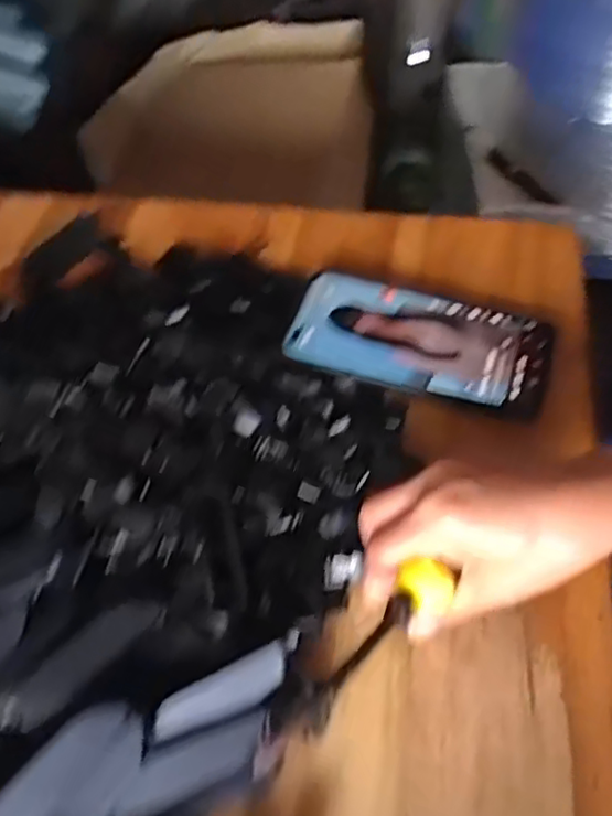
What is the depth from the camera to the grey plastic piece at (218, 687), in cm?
30.4
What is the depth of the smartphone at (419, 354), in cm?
44.2
